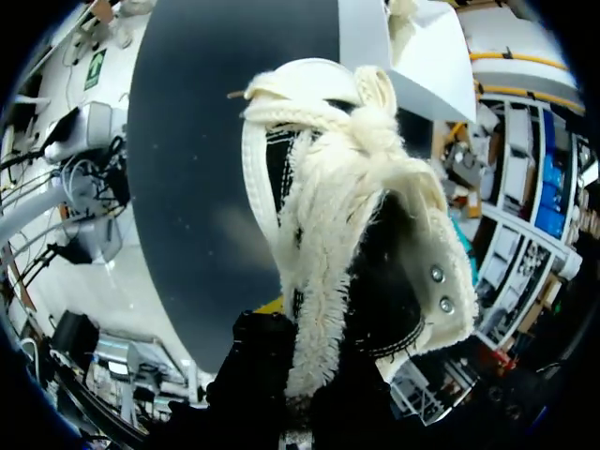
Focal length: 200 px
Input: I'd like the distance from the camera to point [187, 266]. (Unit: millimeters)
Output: 333 mm
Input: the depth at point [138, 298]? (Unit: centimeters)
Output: 100 cm
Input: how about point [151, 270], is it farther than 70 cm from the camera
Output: Nope
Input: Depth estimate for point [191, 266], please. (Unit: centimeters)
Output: 34 cm
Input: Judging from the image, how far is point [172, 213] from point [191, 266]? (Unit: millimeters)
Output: 110 mm
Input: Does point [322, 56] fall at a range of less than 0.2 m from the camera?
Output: Nope
